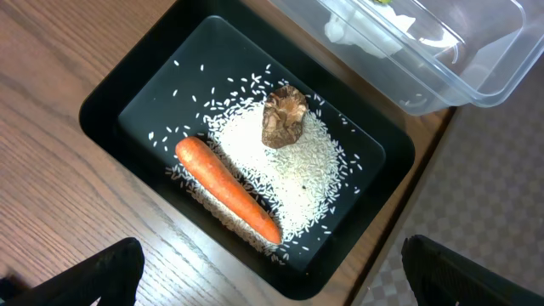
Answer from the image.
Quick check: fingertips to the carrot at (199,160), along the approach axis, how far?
about 15.3 cm
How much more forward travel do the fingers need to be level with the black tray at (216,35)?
about 25.1 cm
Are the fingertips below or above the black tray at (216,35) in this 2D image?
below
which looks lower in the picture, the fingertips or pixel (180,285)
pixel (180,285)
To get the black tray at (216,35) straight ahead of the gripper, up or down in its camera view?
up
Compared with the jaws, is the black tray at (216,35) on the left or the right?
left
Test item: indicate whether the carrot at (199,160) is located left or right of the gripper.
left
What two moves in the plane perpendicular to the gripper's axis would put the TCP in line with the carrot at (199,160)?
6.8 cm to the left and 4.5 cm down
